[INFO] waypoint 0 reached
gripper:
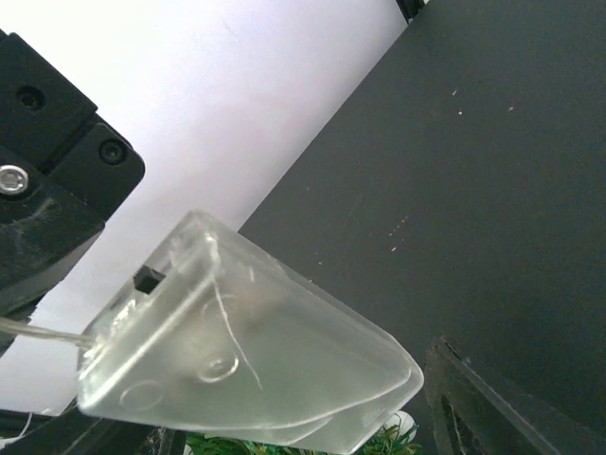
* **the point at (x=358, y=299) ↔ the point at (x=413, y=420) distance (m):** 0.137
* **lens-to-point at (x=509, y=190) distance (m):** 0.367
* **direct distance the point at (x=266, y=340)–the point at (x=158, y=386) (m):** 0.020
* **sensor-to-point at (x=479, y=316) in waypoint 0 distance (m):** 0.326
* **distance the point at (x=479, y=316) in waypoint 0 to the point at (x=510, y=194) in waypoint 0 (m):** 0.127
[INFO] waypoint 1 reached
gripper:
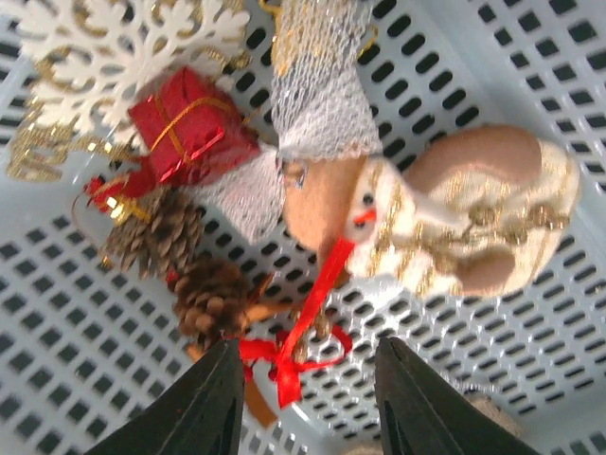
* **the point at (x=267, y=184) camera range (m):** 0.163
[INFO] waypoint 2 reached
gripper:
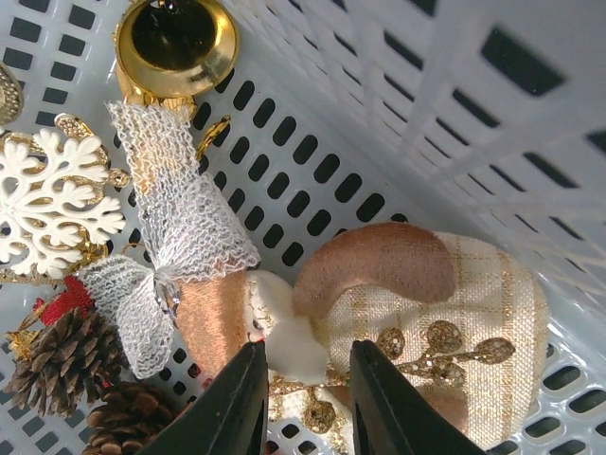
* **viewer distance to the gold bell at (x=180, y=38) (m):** 0.104
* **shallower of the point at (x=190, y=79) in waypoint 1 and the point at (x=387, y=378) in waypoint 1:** point at (x=387, y=378) in waypoint 1
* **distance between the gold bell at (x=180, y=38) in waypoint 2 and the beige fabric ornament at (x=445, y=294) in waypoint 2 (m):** 0.098
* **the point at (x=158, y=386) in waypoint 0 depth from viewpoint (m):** 0.062
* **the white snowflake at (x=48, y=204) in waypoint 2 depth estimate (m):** 0.127
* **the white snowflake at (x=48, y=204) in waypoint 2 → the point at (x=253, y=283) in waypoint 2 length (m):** 0.080
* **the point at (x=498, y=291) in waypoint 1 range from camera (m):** 0.172
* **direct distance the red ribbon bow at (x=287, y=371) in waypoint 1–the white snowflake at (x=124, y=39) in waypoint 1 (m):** 0.155
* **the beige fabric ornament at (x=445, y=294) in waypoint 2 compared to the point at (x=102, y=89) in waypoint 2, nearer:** beige fabric ornament at (x=445, y=294) in waypoint 2
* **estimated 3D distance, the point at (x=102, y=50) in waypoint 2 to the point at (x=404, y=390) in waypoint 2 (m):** 0.125
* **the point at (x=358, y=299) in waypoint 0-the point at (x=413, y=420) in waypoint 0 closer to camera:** point at (x=413, y=420) in waypoint 0
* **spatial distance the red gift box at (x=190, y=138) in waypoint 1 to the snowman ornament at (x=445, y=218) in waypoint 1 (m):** 0.105
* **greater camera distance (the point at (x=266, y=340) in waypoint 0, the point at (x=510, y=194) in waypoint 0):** point at (x=510, y=194) in waypoint 0
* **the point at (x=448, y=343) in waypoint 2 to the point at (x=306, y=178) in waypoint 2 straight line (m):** 0.059
